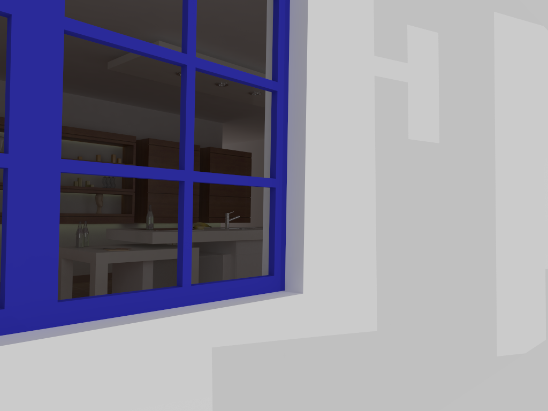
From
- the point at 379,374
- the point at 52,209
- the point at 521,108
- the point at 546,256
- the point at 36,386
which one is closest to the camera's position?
the point at 36,386

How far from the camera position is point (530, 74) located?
3.51 m

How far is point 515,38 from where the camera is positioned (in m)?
3.26

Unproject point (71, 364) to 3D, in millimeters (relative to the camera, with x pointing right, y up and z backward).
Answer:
(-448, -352, -1052)

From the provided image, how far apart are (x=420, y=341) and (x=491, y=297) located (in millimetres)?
941

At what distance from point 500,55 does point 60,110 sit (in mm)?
2830

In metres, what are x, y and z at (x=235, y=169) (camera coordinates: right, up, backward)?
(-0.63, 0.60, -7.85)

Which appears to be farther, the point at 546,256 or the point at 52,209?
the point at 546,256

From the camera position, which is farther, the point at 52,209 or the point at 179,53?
the point at 179,53

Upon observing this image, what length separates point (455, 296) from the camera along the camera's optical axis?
254cm

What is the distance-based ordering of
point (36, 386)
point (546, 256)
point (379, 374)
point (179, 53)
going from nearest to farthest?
1. point (36, 386)
2. point (179, 53)
3. point (379, 374)
4. point (546, 256)

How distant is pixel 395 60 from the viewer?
6.81ft

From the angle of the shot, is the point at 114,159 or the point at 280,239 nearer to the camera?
the point at 280,239

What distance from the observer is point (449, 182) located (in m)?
2.49

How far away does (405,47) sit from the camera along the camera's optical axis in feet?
7.02

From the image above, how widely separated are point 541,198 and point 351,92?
2.65m

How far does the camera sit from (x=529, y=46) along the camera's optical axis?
3487 millimetres

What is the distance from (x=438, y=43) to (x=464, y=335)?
62.1 inches

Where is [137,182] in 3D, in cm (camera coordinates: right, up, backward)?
(-198, 33, -687)

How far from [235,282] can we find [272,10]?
1005 mm

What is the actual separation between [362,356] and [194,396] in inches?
32.7

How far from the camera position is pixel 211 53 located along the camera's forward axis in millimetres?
4539

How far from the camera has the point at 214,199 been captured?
754 centimetres
